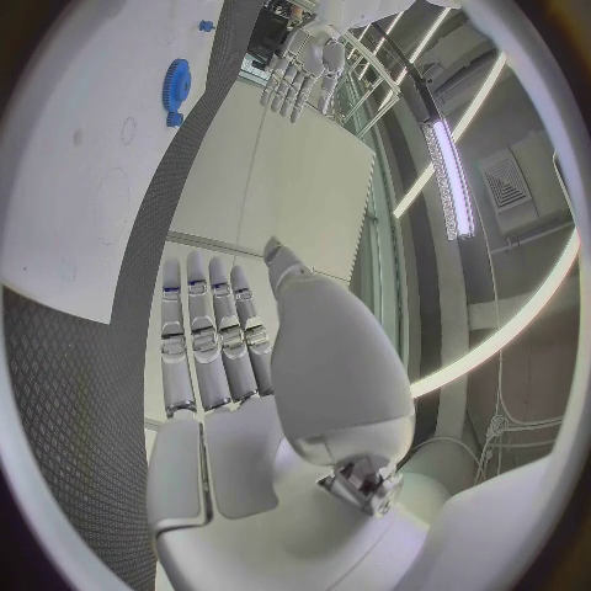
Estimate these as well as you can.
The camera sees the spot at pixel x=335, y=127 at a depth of 3.0 feet.
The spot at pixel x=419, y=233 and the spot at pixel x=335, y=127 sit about 5.3 feet from each other.
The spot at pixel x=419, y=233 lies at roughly 5.6 feet from the camera.
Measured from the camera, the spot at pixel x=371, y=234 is 7.0 feet away.
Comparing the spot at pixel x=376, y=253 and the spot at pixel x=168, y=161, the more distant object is the spot at pixel x=376, y=253.
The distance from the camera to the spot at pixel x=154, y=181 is 0.6 feet.
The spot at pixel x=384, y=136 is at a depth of 5.6 feet.
